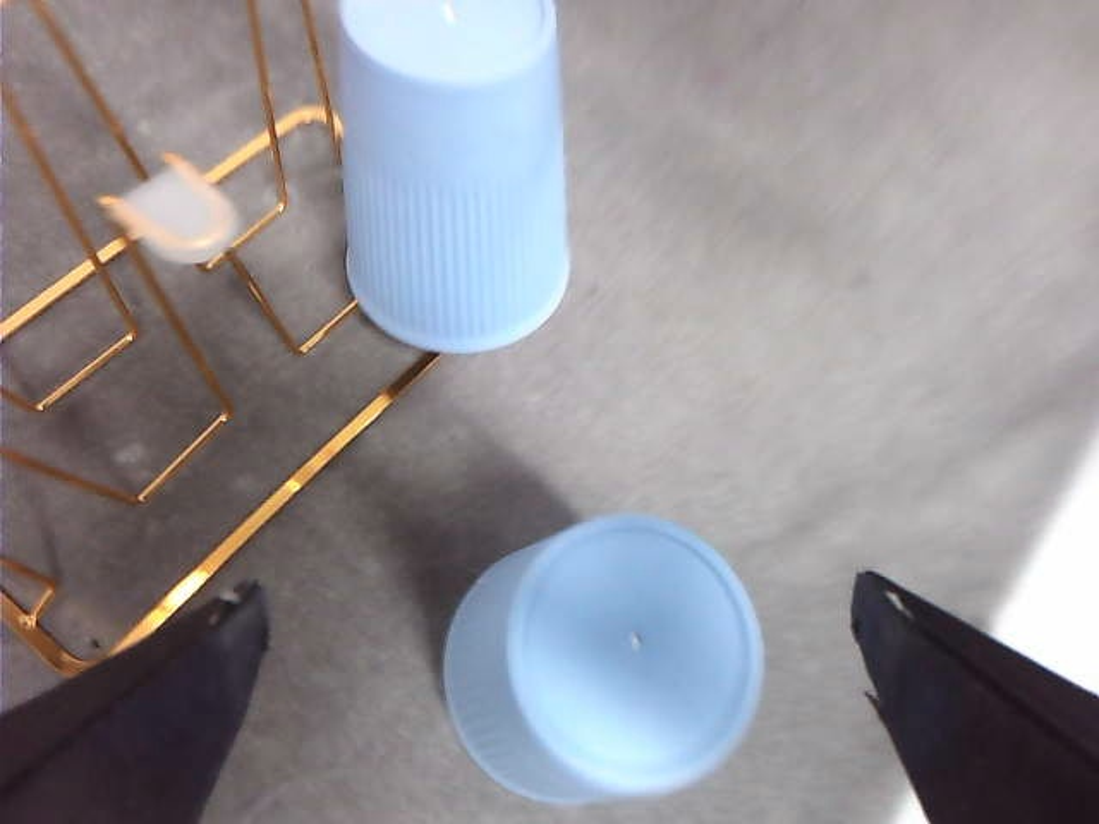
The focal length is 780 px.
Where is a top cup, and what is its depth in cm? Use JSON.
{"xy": [449, 81], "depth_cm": 20.3}
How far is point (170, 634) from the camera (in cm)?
10.3
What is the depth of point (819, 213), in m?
0.39
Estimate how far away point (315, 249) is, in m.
0.34
